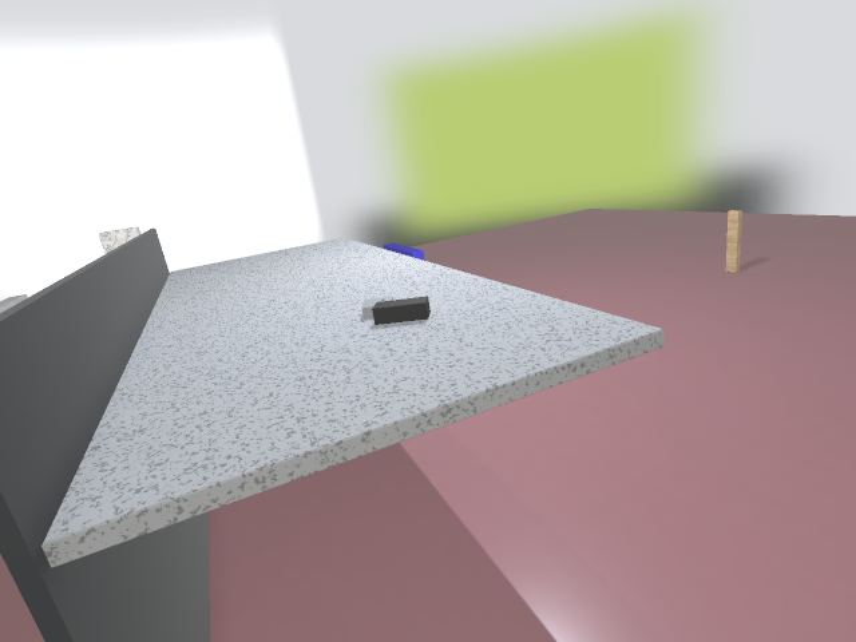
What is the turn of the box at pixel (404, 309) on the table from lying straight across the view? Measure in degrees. Approximately 5°.
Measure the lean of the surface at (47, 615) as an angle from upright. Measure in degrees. Approximately 0°.
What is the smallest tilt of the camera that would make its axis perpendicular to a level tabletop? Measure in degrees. Approximately 72°.
